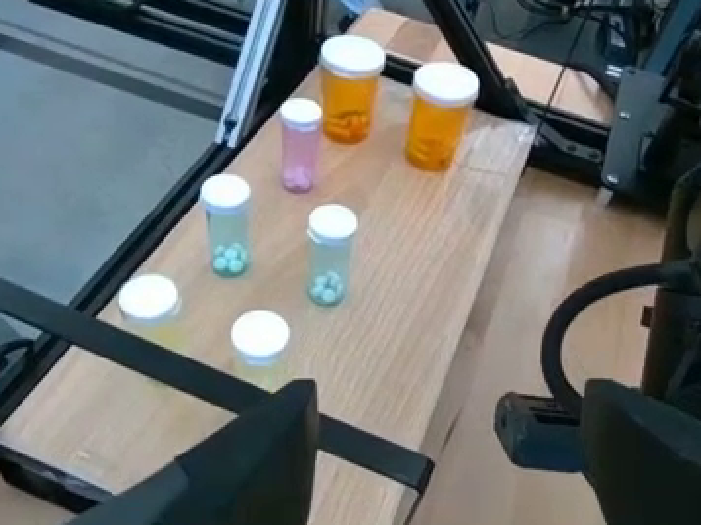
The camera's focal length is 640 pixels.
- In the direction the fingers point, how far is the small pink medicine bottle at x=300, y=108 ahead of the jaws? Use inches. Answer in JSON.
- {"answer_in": 12.9}
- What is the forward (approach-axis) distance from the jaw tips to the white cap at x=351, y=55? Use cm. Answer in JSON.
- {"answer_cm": 38.7}
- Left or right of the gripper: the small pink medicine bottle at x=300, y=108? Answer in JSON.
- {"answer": "left"}
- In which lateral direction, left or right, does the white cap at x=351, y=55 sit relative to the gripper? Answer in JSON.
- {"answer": "left"}
